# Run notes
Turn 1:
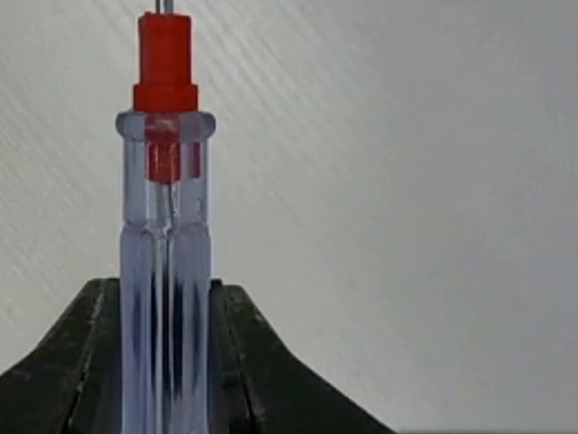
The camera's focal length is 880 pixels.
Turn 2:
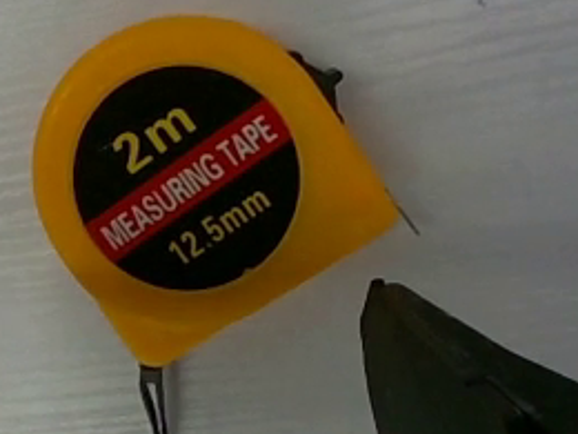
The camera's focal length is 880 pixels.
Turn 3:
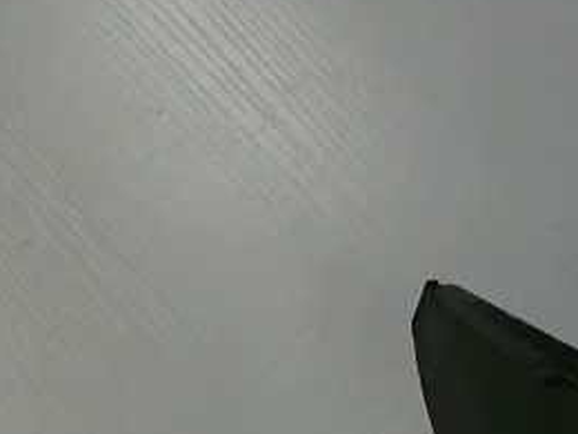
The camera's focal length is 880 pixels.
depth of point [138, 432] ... 326 mm.
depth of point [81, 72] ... 350 mm.
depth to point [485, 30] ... 366 mm.
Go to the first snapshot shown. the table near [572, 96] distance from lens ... 327 mm.
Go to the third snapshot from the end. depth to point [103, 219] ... 299 mm.
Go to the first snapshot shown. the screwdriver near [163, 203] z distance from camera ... 131 mm.
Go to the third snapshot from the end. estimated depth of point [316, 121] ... 313 mm.
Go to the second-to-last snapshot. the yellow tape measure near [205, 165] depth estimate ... 152 mm.
